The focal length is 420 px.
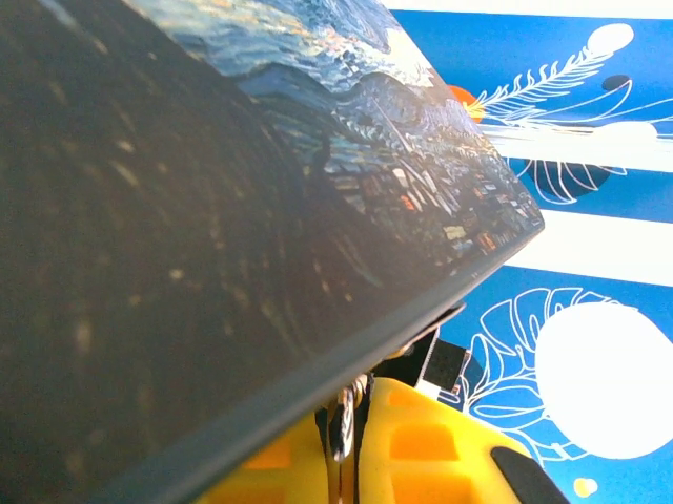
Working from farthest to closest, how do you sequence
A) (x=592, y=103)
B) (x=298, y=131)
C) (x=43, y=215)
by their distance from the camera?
(x=592, y=103) > (x=298, y=131) > (x=43, y=215)

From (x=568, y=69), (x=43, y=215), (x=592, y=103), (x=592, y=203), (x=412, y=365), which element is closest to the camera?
(x=43, y=215)

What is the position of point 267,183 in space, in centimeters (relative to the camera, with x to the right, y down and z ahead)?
(-1.1, -1.1, 6.5)

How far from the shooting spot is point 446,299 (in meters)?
0.079

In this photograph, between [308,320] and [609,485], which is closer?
[308,320]

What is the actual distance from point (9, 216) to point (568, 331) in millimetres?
781

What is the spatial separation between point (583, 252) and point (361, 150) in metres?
0.764

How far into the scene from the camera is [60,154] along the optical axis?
1.86 inches

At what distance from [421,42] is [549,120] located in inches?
11.30

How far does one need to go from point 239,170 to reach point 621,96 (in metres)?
0.760

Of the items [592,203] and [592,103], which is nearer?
[592,103]

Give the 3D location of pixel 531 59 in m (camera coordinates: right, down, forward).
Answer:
(0.280, -0.277, 0.590)

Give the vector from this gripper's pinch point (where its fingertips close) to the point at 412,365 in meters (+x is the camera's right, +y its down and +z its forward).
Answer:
(0.035, 0.021, 0.109)

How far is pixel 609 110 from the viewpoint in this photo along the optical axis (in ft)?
2.179

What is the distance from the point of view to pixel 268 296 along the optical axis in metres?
0.056

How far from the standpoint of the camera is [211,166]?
0.195 feet

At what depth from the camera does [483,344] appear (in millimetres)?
694

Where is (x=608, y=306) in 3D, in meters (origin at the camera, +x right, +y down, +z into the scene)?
(0.457, 0.092, 0.691)

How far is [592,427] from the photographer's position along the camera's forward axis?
64.3 cm

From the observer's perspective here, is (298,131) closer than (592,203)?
Yes

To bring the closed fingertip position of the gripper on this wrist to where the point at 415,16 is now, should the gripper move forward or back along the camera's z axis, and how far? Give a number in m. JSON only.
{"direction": "forward", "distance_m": 0.455}

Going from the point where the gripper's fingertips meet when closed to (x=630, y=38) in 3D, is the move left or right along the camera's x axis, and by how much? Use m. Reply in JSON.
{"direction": "right", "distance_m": 0.377}

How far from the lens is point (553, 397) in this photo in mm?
661

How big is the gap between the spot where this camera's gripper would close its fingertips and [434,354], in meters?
0.129

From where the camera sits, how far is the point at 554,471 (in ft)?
2.069

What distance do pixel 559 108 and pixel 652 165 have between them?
0.222 metres
